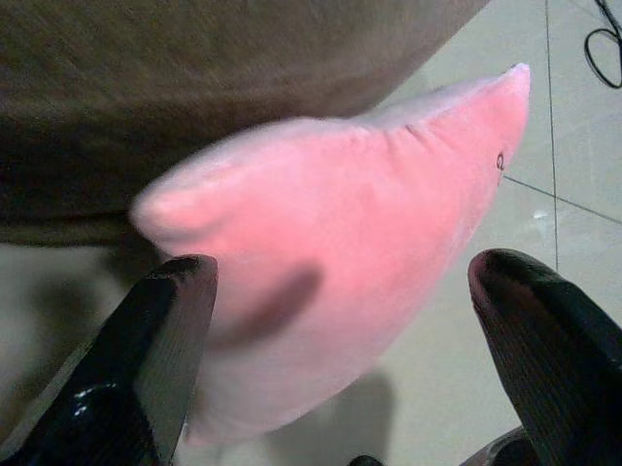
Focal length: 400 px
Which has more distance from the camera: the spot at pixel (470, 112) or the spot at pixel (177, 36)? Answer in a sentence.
In this photo, of the spot at pixel (177, 36) and the spot at pixel (470, 112), the more distant one is the spot at pixel (470, 112).
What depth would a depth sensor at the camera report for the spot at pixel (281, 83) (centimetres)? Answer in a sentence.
From the viewpoint of this photo, the spot at pixel (281, 83) is 16.6 cm away.
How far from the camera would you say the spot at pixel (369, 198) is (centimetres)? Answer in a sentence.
In camera coordinates, the spot at pixel (369, 198) has a depth of 19.2 cm.
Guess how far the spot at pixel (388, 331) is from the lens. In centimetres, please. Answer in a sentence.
The z-distance from the camera to the spot at pixel (388, 331) is 25.8 cm.
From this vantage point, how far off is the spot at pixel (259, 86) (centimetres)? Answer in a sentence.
Seen from the camera, the spot at pixel (259, 86) lies at a depth of 16.1 cm.
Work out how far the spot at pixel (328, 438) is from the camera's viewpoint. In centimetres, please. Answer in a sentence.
The camera is separated from the spot at pixel (328, 438) by 48.9 cm.
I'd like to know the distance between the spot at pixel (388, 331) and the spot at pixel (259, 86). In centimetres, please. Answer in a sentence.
The direct distance between the spot at pixel (388, 331) and the spot at pixel (259, 86) works out to 17.3 cm.
